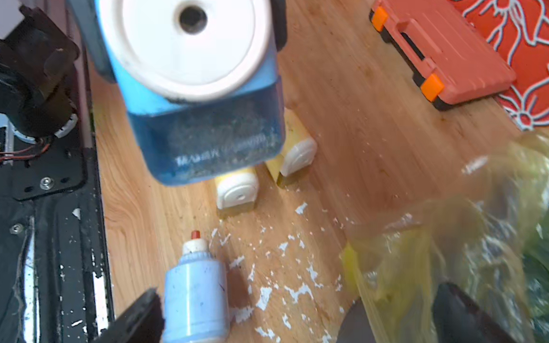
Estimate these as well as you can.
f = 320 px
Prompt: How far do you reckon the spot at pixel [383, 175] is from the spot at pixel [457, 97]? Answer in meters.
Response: 0.210 m

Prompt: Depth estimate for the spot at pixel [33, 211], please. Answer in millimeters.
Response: 391 mm

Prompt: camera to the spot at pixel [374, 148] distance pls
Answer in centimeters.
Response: 50.7 cm

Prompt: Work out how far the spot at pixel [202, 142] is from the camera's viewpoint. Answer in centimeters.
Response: 11.2 cm

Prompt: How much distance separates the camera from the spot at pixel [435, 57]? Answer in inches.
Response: 22.0 in

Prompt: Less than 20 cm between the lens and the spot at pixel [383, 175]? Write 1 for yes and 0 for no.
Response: 0

